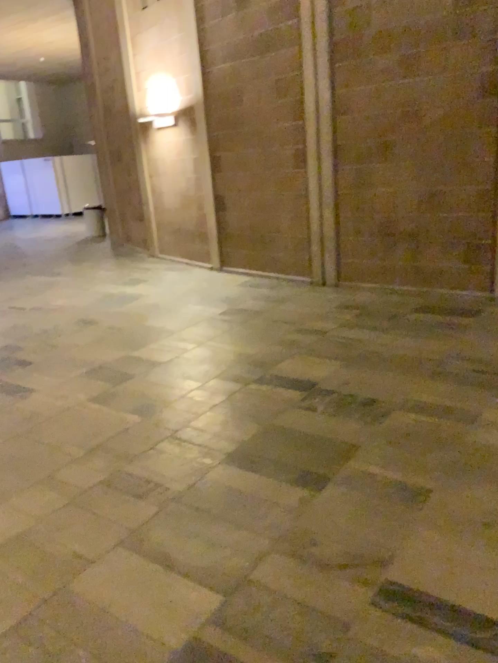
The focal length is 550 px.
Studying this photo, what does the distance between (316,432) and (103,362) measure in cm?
208

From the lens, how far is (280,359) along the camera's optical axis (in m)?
4.21

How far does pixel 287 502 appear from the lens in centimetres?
253

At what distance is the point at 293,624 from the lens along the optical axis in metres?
1.88

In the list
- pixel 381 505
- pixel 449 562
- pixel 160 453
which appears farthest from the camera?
pixel 160 453

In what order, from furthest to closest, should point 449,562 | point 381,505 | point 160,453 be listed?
point 160,453 > point 381,505 > point 449,562

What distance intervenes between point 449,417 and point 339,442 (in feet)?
2.20

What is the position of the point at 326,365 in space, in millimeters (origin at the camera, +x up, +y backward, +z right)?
(-299, -4035, 576)

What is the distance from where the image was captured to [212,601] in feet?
6.59

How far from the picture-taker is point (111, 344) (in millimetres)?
4875

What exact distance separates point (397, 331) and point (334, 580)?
9.29 ft

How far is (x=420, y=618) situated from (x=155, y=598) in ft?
3.08

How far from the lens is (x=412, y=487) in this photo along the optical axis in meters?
2.55

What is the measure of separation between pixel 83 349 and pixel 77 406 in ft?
3.90

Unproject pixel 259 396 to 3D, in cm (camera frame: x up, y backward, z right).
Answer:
(-47, -363, 8)

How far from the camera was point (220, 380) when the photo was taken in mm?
3928

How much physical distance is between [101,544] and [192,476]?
59cm

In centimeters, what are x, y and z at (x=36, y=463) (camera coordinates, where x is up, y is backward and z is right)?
(-77, -306, -117)

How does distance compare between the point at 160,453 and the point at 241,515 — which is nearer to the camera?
the point at 241,515

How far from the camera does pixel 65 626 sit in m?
1.95

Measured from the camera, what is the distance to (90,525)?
2484 millimetres

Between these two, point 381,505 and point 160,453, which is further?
point 160,453
